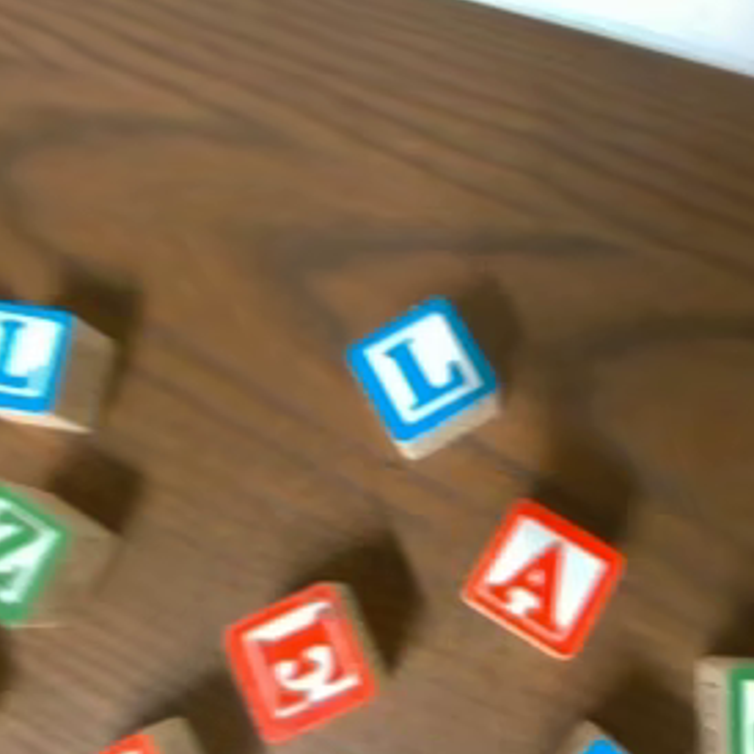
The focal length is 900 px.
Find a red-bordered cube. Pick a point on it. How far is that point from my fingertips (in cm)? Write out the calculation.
Where the fingertips would meet: at (352, 717), depth ~ 9.5 cm
Red-bordered cube: at (548, 568), depth ~ 21.5 cm
Ahead = object depth - fingertip depth = 21.5 - 9.5 = 12.0 cm
Right of the fingertips ~ 4.7 cm
Down from the fingertips ~ 0.8 cm
Distance = sqrt(ahead**2 + right**2 + down**2) = sqrt(12.0**2 + 4.7**2 + 0.8**2) = 12.9 cm
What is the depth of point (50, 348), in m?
0.25
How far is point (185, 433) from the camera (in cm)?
27.0
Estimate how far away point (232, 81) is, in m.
0.29
